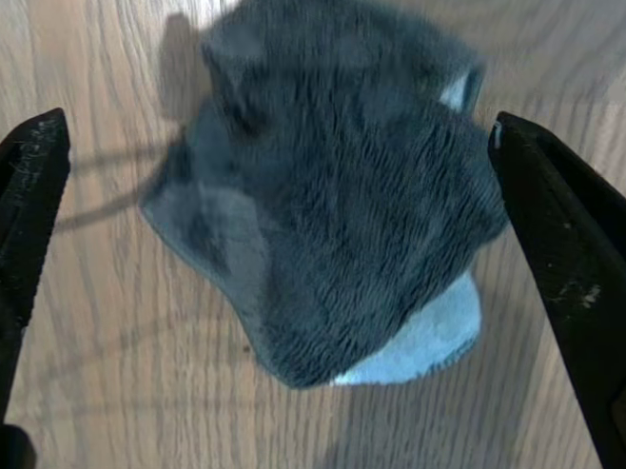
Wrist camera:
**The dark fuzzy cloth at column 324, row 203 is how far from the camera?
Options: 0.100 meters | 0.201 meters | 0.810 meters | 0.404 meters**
0.201 meters

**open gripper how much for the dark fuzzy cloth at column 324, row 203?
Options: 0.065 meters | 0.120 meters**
0.120 meters

